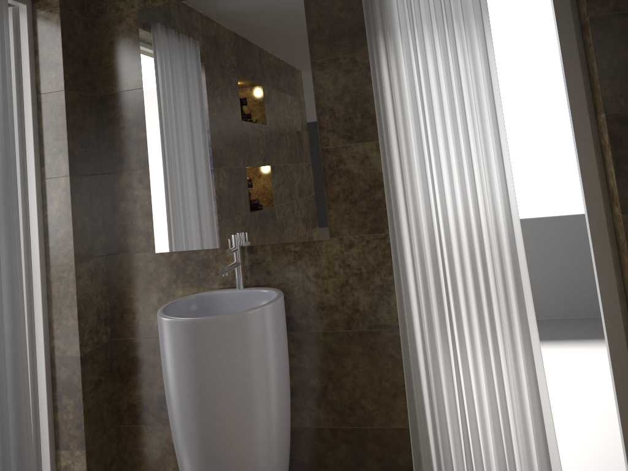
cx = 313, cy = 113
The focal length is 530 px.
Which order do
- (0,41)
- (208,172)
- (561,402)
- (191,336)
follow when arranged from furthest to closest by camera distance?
(561,402)
(208,172)
(0,41)
(191,336)

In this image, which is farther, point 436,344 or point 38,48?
point 38,48

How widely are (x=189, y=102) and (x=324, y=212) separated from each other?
0.75 meters

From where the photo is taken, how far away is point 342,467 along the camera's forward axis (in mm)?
2018

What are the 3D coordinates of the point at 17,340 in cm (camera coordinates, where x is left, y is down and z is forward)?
(98, 75, 175)

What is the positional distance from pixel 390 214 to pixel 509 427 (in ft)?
2.71

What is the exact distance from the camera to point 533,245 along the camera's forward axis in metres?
4.29

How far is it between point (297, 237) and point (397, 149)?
53cm

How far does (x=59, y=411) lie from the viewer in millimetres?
2104

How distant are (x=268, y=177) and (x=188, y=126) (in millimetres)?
421

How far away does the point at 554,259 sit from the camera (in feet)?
13.9

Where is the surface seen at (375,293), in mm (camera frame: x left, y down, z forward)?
(-237, 692, 2039)

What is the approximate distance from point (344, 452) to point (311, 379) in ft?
0.94

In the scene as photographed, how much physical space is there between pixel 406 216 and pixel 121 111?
1.33 metres

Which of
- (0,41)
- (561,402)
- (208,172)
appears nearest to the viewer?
(0,41)

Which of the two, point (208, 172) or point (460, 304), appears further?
point (208, 172)

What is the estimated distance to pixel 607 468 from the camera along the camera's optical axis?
223cm

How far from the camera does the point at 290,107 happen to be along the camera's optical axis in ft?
7.12

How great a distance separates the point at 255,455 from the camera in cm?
173

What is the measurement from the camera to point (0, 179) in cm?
180

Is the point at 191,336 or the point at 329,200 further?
the point at 329,200

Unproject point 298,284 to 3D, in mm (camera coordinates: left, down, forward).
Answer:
(62, 681, 2115)

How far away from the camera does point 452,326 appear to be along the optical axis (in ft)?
6.29
